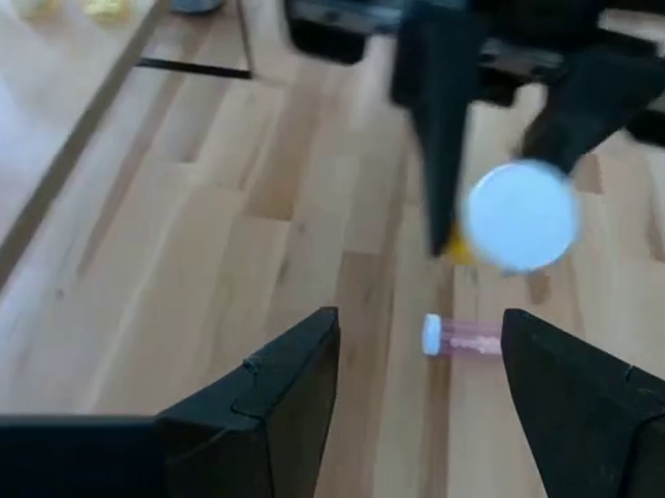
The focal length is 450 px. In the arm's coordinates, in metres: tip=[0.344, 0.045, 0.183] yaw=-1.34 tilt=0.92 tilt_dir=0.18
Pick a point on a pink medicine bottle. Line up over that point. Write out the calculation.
Pink medicine bottle: pixel (451, 337)
Where the gripper would land: (384, 455)
Gap right in the image ~ 0.046 m
Gap up in the image ~ 0.078 m
Image right, in the arm's axes = (cos(yaw), sin(yaw)) = (cos(-1.34), sin(-1.34)) = (0.229, -0.973)
Image up, in the arm's axes = (-sin(yaw), cos(yaw)) = (0.973, 0.229)
Move = gap right * image right + gap up * image up = 0.046 * (0.229, -0.973) + 0.078 * (0.973, 0.229) = (0.086, -0.027) m
New position = tip + move = (0.344, 0.045) + (0.086, -0.027) = (0.430, 0.018) m
Length of the move = sqrt(0.086**2 + (-0.027)**2) = 0.090 m
Lined up before moving (within 0.02 m)? 0.090 >= 0.02, so no
